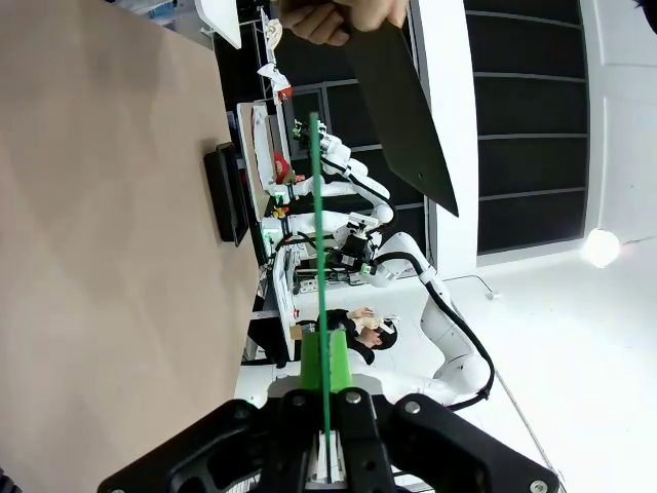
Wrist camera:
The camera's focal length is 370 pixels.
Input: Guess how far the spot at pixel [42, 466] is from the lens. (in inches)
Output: Roughly 5.8 in.
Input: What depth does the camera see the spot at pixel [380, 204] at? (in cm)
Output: Maybe 196.8 cm.
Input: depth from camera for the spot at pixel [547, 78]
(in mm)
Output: Looks like 4376 mm.
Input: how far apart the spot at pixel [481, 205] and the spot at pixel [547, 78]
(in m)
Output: I'd say 2.230 m.
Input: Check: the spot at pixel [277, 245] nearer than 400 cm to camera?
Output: Yes
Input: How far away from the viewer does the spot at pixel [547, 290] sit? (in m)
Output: That's 4.534 m.
